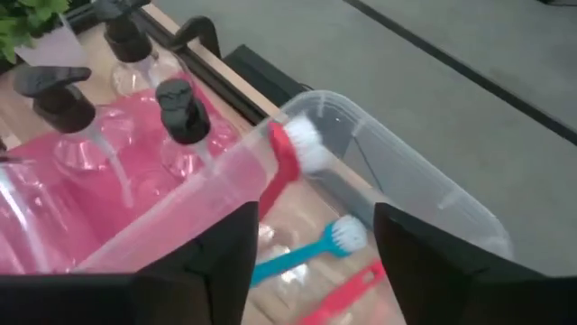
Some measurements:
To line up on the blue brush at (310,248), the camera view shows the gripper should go down.
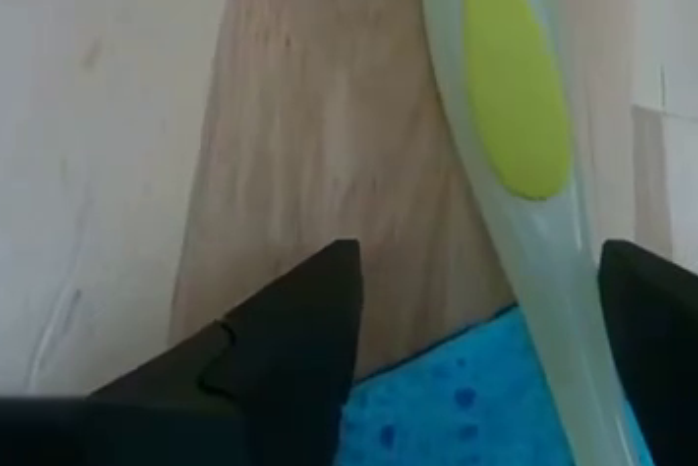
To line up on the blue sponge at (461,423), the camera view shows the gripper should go down.
